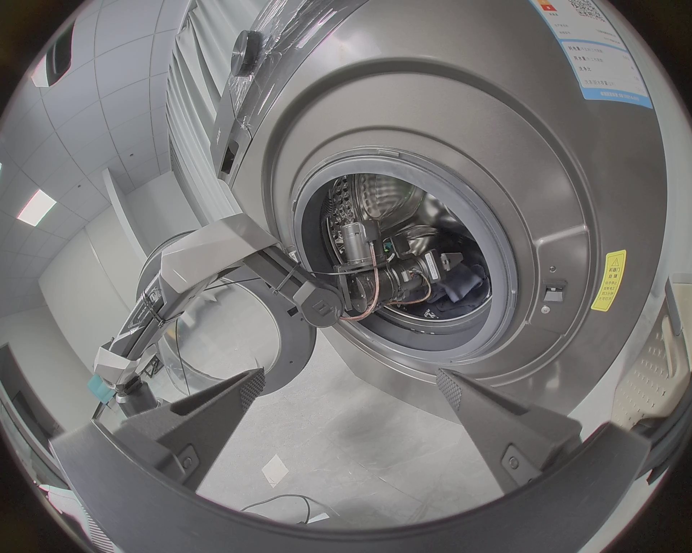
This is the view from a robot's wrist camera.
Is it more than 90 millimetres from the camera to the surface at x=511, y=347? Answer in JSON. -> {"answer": true}
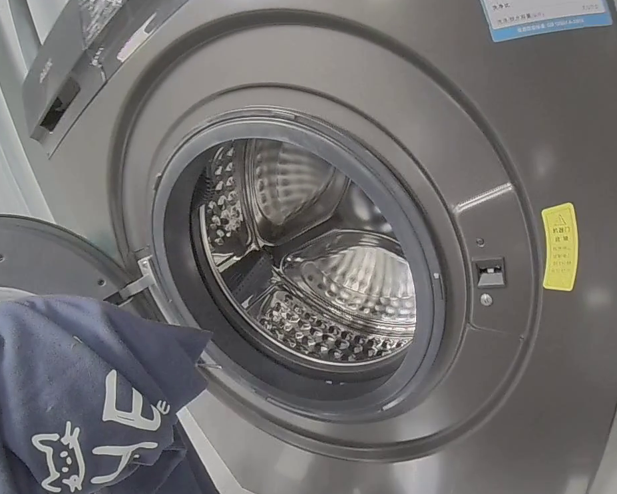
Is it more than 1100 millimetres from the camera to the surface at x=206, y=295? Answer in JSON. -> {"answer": false}
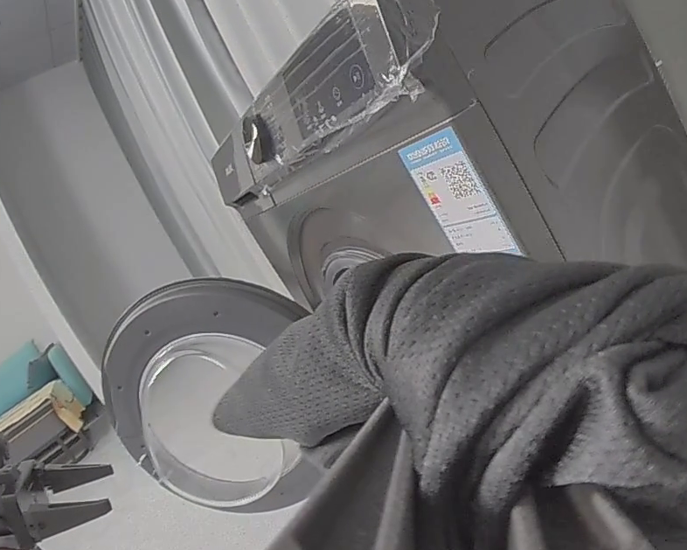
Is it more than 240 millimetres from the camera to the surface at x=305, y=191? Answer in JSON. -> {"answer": true}
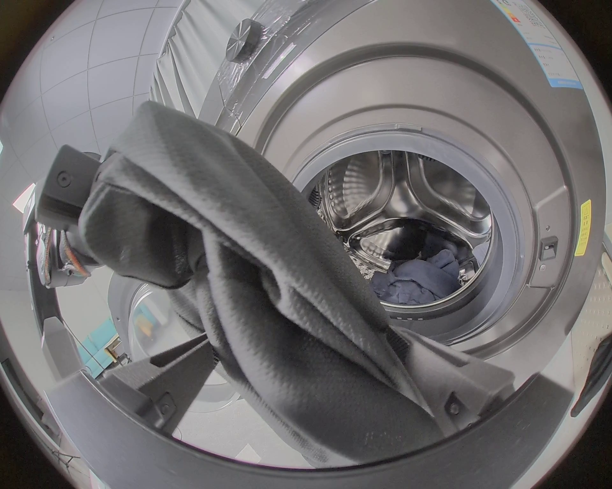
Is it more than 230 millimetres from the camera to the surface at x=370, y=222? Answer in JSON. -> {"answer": true}
